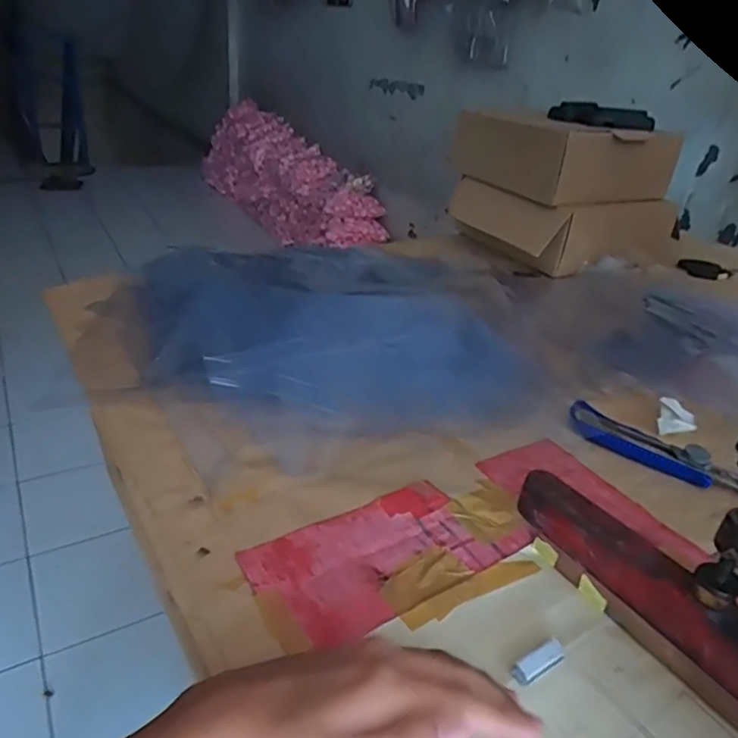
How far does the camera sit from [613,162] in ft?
2.869

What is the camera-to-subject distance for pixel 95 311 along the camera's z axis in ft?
2.264

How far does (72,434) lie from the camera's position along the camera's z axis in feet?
5.667

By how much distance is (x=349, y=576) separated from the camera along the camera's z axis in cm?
40.0

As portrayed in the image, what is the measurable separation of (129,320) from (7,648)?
98.1cm

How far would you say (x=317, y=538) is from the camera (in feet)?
1.400

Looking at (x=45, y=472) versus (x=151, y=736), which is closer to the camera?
(x=151, y=736)

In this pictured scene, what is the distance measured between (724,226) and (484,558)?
1518mm

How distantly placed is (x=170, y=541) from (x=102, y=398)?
191 mm

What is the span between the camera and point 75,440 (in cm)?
171.3

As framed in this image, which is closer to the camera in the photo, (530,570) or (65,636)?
(530,570)

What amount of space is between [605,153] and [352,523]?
688 mm

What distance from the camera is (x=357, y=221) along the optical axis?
2.804 m

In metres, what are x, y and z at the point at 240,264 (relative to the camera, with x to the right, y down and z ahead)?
(-0.151, -0.123, 0.715)

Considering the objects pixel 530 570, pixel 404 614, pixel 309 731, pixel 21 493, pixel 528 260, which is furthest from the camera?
pixel 21 493

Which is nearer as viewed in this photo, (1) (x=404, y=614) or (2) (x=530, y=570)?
(1) (x=404, y=614)

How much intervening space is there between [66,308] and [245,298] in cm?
21.9

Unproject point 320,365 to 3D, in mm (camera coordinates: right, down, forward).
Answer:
(-46, -3, 581)

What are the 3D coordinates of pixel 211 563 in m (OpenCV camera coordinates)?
(-0.105, 0.129, 0.403)

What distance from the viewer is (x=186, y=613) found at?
1.251 ft

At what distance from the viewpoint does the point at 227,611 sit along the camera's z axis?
37.6 centimetres

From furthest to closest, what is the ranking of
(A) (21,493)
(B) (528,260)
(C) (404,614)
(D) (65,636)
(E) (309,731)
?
1. (A) (21,493)
2. (D) (65,636)
3. (B) (528,260)
4. (C) (404,614)
5. (E) (309,731)

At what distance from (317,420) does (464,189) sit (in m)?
0.640
